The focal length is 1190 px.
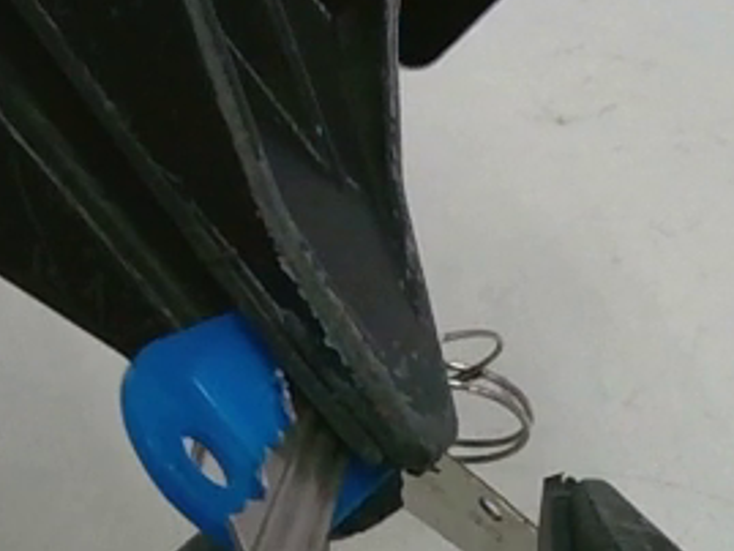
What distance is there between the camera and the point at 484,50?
47.5cm

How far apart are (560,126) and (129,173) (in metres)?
0.352

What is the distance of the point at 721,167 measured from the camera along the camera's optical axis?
1.469 feet

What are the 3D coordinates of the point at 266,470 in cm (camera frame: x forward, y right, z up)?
(10.4, -0.9, -1.7)

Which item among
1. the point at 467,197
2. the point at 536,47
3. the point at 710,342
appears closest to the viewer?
the point at 710,342

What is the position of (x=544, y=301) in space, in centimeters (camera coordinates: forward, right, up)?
(40.4, 6.1, -0.9)

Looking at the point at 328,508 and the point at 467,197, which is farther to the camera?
the point at 467,197

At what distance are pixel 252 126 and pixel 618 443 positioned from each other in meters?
0.283

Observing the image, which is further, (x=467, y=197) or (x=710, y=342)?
(x=467, y=197)

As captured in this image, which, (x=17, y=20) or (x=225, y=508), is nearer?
(x=225, y=508)

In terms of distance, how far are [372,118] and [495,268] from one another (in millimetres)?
267

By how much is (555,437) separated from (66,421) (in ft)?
0.495

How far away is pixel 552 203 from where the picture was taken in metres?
0.430

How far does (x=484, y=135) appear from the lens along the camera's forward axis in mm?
447

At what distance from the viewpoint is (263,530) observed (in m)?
0.102

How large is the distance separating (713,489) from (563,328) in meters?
0.074

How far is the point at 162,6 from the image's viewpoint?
11.1 cm

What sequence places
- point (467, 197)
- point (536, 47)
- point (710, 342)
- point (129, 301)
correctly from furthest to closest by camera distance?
point (536, 47)
point (467, 197)
point (710, 342)
point (129, 301)

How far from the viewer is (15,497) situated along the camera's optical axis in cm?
34.8

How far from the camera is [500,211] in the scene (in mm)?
425

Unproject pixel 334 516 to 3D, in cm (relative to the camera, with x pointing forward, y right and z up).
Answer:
(11.0, -0.3, -2.3)

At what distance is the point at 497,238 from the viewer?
1.373 ft
